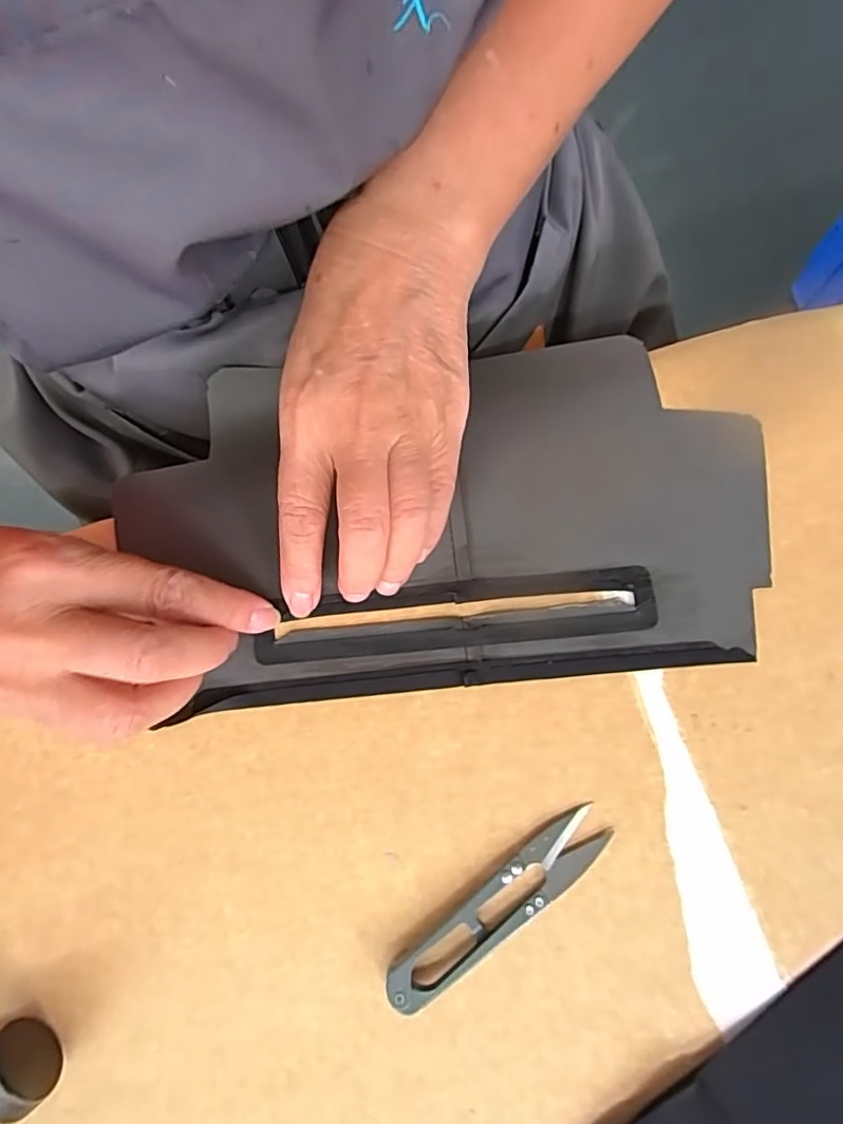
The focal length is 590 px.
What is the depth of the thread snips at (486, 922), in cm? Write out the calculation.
Edges: (387, 996), (591, 807)
Physical span ≈ 10.9 cm
Span in the image = √((591 − 387)² + (996 − 807)²) = 278 px
Depth = focal length × physical span / span in the image = 590 × 10.9 / 278 = 23.1 cm
